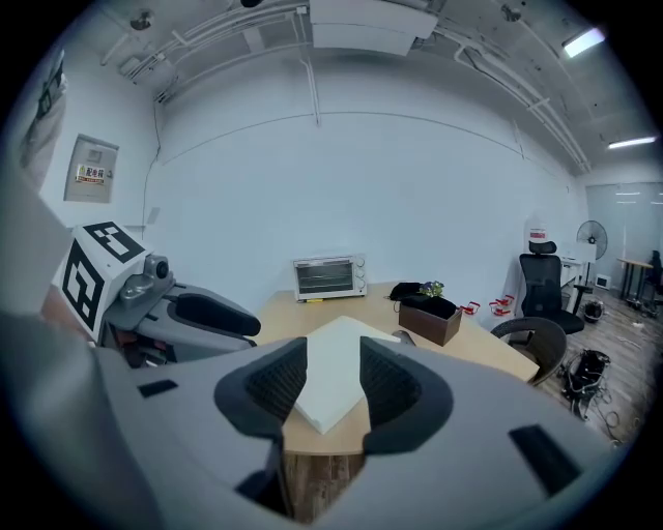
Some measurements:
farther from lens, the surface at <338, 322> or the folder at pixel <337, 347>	the surface at <338, 322>
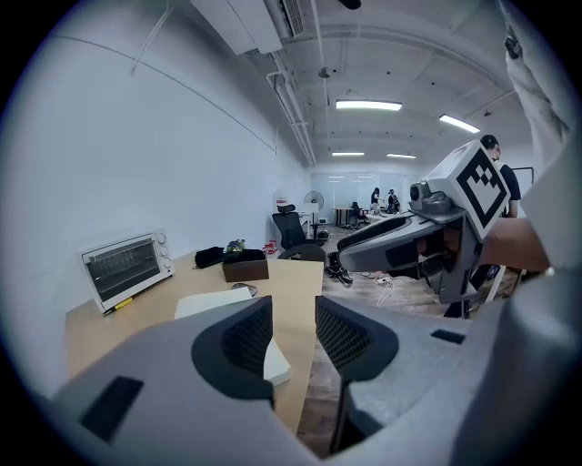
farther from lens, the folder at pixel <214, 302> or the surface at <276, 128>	the surface at <276, 128>
